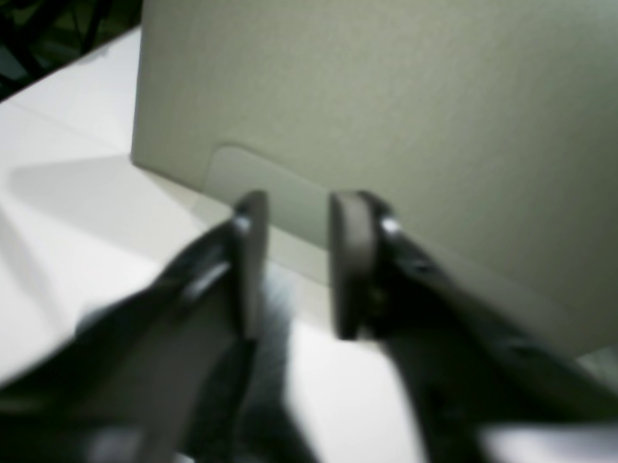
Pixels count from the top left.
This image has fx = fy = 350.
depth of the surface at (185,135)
about 0.419 meters
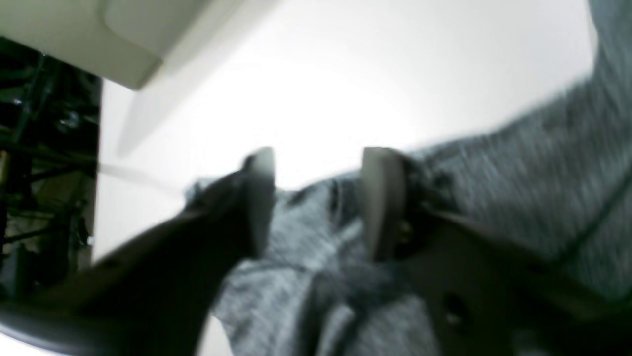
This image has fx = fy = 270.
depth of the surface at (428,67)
about 0.193 meters
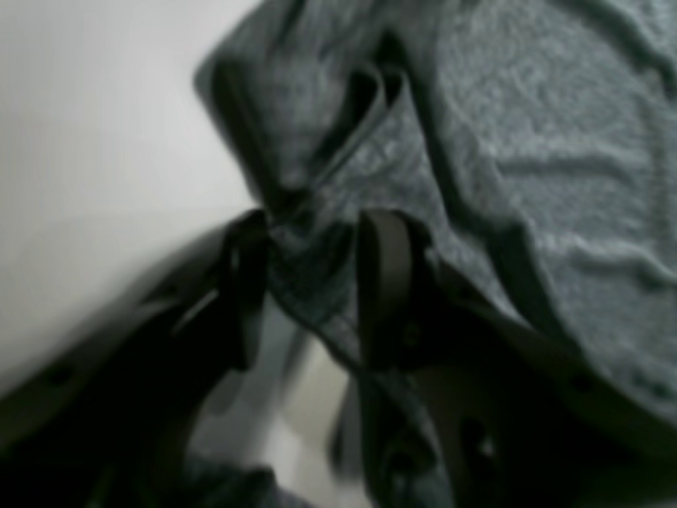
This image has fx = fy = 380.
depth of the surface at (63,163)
about 0.095 meters
